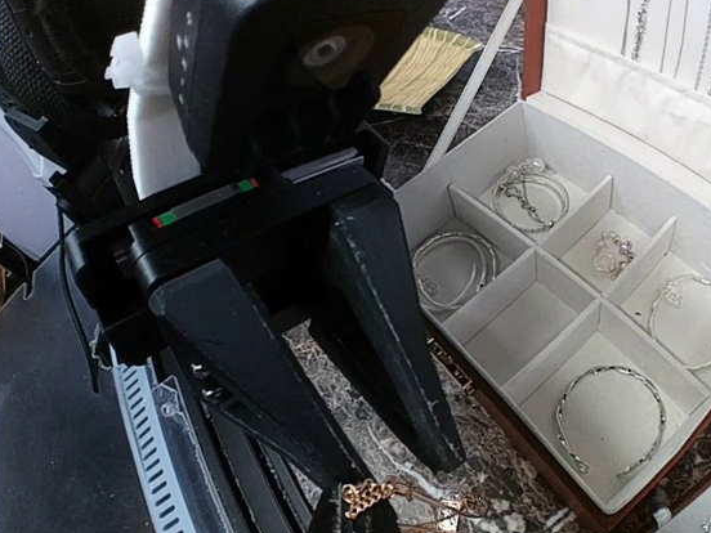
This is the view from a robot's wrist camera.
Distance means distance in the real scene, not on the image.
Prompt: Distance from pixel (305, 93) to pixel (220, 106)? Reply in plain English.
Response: The Euclidean distance from pixel (220, 106) to pixel (305, 93) measures 1.7 cm.

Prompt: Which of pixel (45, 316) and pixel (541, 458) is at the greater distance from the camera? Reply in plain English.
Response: Given pixel (45, 316) and pixel (541, 458), the farther one from the lens is pixel (45, 316).

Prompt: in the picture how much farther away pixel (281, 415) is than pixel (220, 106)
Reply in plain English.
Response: Behind pixel (220, 106), at a greater camera distance, sits pixel (281, 415), by 3.2 cm.

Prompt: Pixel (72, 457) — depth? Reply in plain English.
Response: Seen from the camera, pixel (72, 457) lies at a depth of 34.0 cm.

